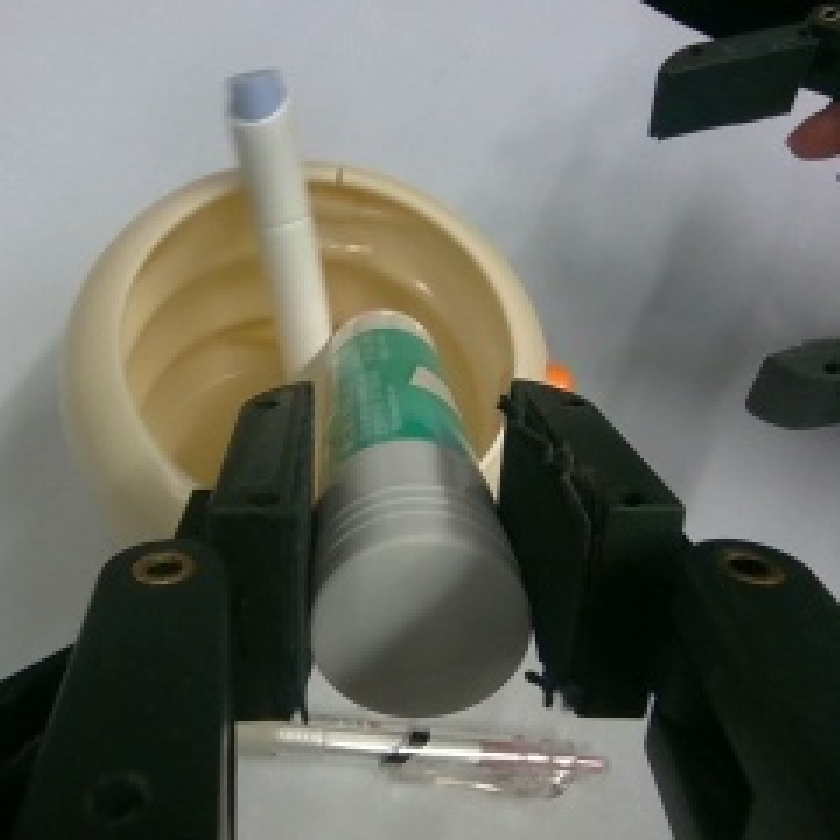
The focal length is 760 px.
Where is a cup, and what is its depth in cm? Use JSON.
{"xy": [173, 337], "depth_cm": 19.3}
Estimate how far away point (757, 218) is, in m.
0.317
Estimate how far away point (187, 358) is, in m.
0.213
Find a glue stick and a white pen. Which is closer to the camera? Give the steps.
Glue stick: pixel (418, 593), depth: about 8.3 cm
White pen: pixel (271, 159), depth: about 14.8 cm
Compare the depths: 8.3 < 14.8
Answer: glue stick
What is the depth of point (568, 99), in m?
0.326
